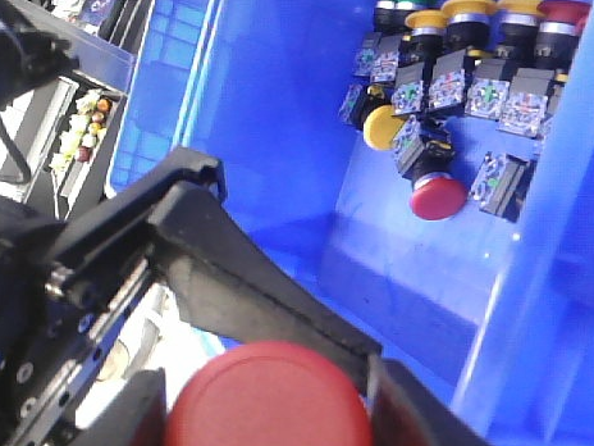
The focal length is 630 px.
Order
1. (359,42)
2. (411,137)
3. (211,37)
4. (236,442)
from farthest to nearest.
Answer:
(359,42) > (211,37) > (411,137) > (236,442)

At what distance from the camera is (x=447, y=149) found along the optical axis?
1.487 ft

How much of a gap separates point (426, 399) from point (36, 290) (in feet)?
0.372

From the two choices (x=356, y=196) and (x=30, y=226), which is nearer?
(x=30, y=226)

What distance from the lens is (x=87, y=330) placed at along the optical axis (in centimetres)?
18.7

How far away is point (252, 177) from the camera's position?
58.6 centimetres

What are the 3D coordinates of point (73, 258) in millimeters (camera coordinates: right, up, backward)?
(-62, -10, -173)

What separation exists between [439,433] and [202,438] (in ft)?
0.115

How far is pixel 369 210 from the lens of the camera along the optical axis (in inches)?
21.77

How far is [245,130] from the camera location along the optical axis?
578 mm

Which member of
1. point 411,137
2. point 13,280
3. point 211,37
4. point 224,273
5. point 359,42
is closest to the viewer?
point 13,280

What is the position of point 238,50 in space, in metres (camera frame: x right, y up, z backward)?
(-0.052, 0.153, -0.564)

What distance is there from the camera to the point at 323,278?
596 millimetres

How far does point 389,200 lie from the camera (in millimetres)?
528

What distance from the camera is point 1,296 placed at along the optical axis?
0.155 m

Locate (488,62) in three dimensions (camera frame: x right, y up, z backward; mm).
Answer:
(122, 103, -419)

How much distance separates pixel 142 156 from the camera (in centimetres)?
98.0

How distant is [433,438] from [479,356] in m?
0.105

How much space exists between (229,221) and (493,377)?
88mm

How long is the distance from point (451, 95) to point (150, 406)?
39.2cm

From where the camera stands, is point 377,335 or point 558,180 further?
point 377,335

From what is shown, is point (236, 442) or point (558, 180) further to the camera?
point (558, 180)

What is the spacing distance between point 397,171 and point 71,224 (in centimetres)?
37.9
